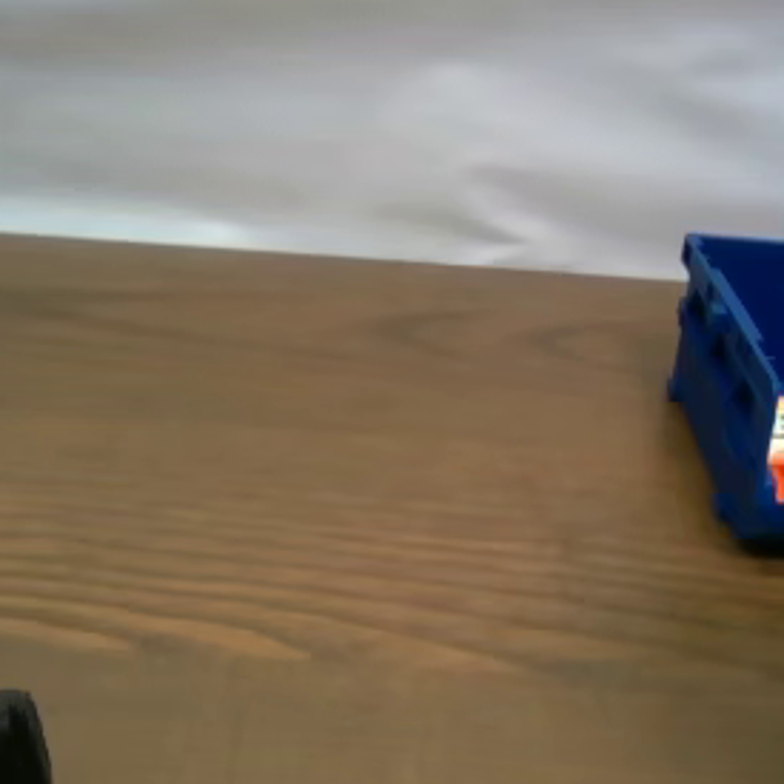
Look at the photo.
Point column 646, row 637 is 0 mm above the tabletop.
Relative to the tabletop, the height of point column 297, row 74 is 116 mm.
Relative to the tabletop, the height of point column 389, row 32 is 145 mm.
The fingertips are 168 mm off the tabletop.
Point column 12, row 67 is 106 mm above the tabletop.
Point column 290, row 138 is 76 mm above the tabletop.
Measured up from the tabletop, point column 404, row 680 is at 0 mm.
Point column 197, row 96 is 98 mm above the tabletop.
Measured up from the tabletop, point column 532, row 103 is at 112 mm.
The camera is 250 mm above the tabletop.
